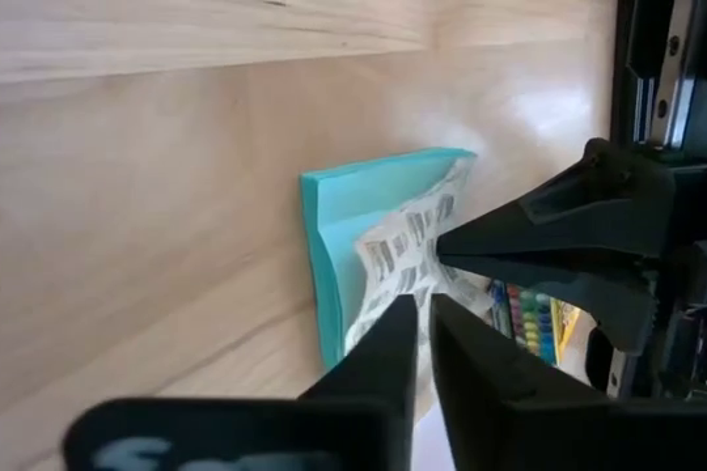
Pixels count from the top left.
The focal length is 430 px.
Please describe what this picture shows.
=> The picture shows a turquoise, layered item partly covered by a crumpled white sheet with grey printed markings, with black gripper jaws close to it and some multicoloured items behind them.
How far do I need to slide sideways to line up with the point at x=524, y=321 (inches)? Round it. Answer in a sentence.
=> The side-to-side move that centers the gripper on the point at x=524, y=321 is 3 inches to the right.
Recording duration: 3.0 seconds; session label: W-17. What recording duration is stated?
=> 3.0 seconds
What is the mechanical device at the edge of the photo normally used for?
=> Grasping and holding objects
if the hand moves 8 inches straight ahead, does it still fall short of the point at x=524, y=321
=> No
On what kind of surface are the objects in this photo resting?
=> The objects are resting on a light brown wooden surface.
